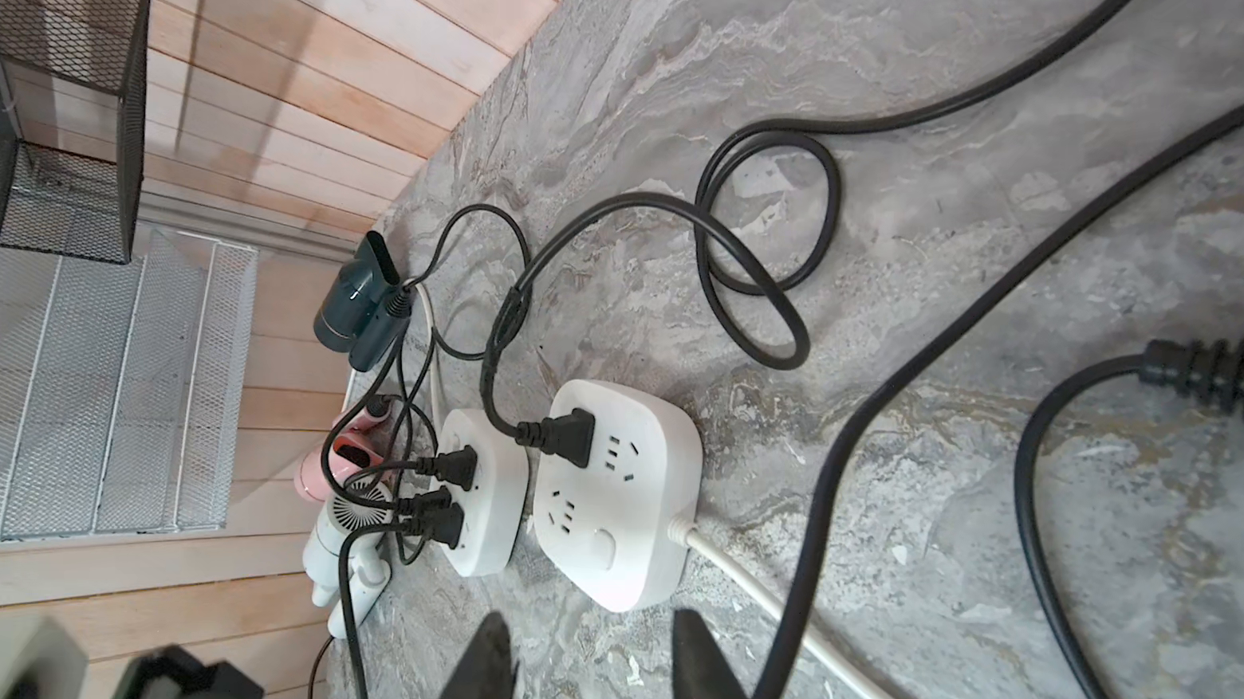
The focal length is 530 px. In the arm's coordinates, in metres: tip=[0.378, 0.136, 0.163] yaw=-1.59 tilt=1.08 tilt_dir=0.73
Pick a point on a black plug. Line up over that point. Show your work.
Black plug: pixel (564, 435)
Where the gripper would land: (935, 564)
Error right in the image ≈ -0.150 m
Error up in the image ≈ 0.046 m
Image right, in the arm's axes = (cos(yaw), sin(yaw)) = (cos(-1.59), sin(-1.59)) = (-0.019, -1.000)
Image up, in the arm's axes = (-sin(yaw), cos(yaw)) = (1.000, -0.019)
Move = error right × image right + error up × image up = -0.150 × (-0.019, -1.000) + 0.046 × (1.000, -0.019) = (0.049, 0.149) m
Target = tip + move = (0.378, 0.136) + (0.049, 0.149) = (0.427, 0.285) m
Distance to move = √(0.049² + 0.149²) = 0.157 m
Lined up before the move (within 0.02 m)? 0.157 ≥ 0.02, so no
